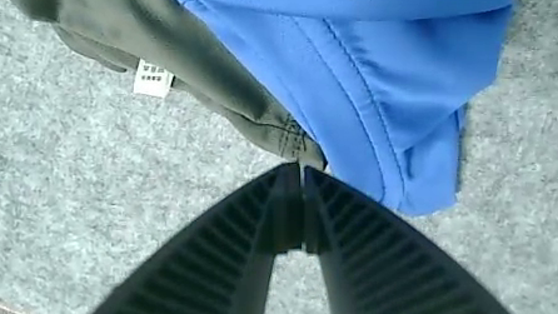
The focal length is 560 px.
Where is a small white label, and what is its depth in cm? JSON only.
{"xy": [154, 80], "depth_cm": 22.7}
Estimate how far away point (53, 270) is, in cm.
27.4
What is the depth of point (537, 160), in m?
0.231
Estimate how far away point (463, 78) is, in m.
0.193
